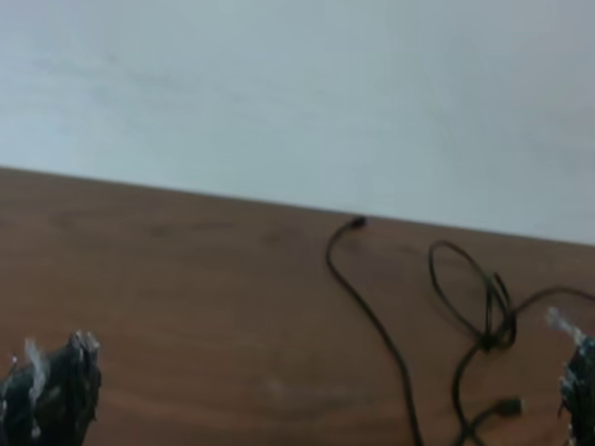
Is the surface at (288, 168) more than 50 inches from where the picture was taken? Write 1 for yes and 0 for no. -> 0
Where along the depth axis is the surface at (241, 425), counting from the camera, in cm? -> 34.7 centimeters
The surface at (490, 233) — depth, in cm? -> 65.3 centimeters
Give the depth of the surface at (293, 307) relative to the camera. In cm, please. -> 46.6 centimeters
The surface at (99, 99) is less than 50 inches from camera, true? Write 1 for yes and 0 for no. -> 1
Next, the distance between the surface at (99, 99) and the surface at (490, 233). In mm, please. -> 546 millimeters
